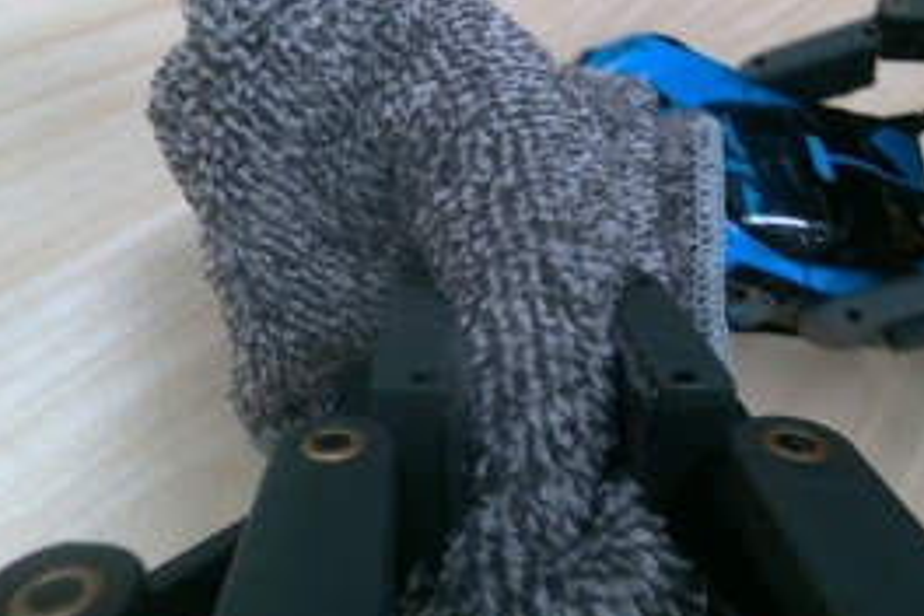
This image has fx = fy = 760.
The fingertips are 8.3 cm off the work surface.
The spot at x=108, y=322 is 0.0 cm above the work surface.
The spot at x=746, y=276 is 6.4 cm above the work surface.
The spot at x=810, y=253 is 6.6 cm above the work surface.
